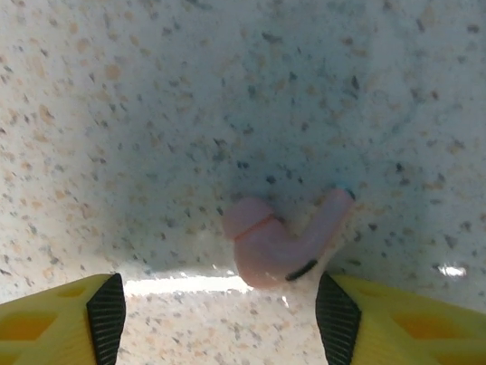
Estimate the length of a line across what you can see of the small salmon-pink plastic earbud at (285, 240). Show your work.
Real size ≈ 2.7 cm
Edges: (233, 245), (339, 235)
Size in the image = √((339 - 233)² + (245 - 235)²) = 106 px
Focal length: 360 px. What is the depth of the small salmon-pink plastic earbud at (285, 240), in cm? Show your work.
Depth = focal length · real size / size in the image = 360 · 2.7 / 106 = 9.2 cm
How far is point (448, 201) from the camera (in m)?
0.08
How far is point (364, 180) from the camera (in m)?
0.08
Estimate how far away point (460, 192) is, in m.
0.08
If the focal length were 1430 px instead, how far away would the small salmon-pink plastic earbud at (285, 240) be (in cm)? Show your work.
Depth = focal length · real size / size in the image = 1430 · 2.7 / 106 = 36.4 cm
